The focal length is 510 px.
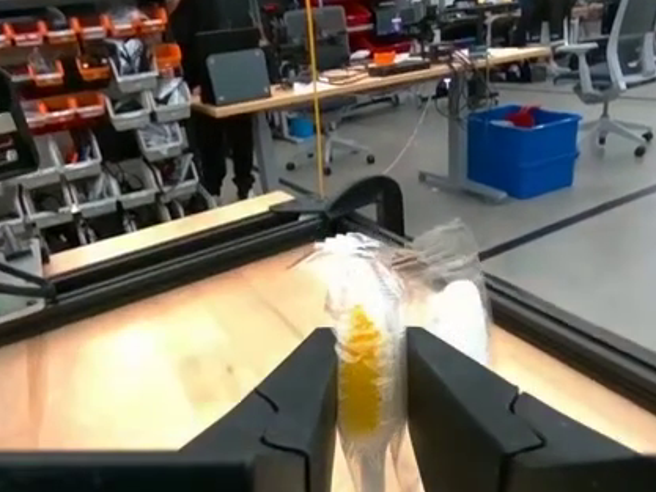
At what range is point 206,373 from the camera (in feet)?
1.117

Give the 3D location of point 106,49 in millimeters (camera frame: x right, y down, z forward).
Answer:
(-801, -709, 1820)

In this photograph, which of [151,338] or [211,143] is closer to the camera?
[151,338]

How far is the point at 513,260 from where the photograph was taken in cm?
217.2

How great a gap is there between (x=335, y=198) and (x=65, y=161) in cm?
168.7

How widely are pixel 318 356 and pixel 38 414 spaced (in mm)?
310

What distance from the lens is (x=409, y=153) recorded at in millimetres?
3795

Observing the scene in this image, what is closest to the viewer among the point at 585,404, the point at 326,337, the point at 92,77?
the point at 326,337

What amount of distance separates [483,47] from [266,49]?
1386 mm

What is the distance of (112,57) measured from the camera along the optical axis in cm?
181.3

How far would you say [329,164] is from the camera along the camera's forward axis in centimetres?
363.1

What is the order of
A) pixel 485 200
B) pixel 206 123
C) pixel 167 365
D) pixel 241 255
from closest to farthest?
pixel 167 365 < pixel 241 255 < pixel 206 123 < pixel 485 200

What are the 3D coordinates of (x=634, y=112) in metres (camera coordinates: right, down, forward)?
(2.495, -1.088, 4.161)

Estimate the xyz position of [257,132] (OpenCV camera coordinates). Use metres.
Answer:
(-0.320, -0.509, 2.288)

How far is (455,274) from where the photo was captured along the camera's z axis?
112mm

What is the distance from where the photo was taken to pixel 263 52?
204.5cm

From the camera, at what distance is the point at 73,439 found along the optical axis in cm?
29.6

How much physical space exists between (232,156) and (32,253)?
1.905m

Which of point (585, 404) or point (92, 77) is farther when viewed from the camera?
point (92, 77)

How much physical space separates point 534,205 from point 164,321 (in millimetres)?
2611

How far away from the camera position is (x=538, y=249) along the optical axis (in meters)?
2.236

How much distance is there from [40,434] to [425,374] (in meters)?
0.303

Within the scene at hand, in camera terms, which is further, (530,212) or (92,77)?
(530,212)
